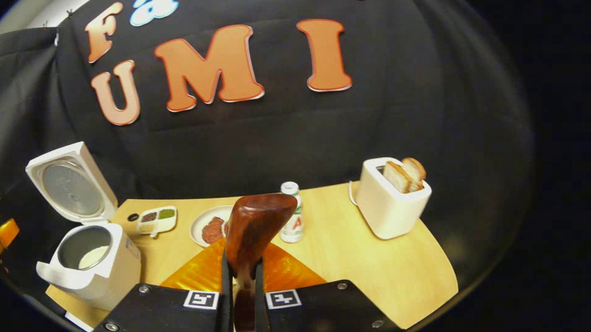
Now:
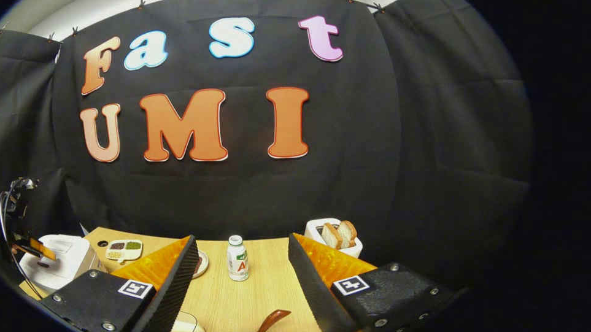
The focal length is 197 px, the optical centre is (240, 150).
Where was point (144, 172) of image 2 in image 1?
[170, 126]
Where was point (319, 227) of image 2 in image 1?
[380, 167]
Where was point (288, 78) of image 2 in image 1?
[317, 11]
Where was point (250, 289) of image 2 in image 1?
[306, 250]
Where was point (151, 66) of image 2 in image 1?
[162, 17]
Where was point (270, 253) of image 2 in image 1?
[325, 204]
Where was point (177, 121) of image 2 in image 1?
[201, 63]
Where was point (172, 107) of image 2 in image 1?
[193, 49]
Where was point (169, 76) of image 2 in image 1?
[183, 22]
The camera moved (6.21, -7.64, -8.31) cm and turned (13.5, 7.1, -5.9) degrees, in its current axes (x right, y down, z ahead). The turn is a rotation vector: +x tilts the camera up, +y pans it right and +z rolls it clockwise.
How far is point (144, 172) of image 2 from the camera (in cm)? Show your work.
Same point in image 1: (170, 126)
Lens distortion: too large to triangulate
Estimated depth ≈ 79.2 cm
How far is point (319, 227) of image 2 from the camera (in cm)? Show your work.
Same point in image 1: (380, 167)
Lens distortion: too large to triangulate
Estimated depth ≈ 51.0 cm
